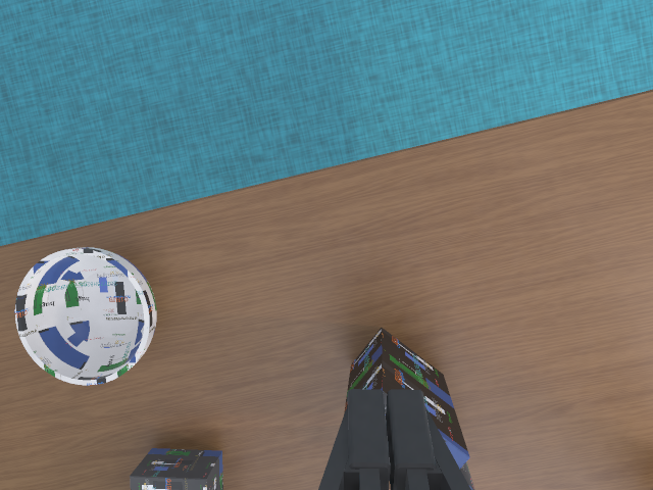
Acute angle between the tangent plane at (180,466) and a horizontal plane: 90 deg
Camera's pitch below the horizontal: 81 deg
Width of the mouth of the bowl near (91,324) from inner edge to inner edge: 11.7 cm
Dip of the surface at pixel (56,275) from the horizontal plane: 64 deg
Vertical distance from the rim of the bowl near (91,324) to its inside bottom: 5.5 cm
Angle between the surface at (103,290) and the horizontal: 0 deg
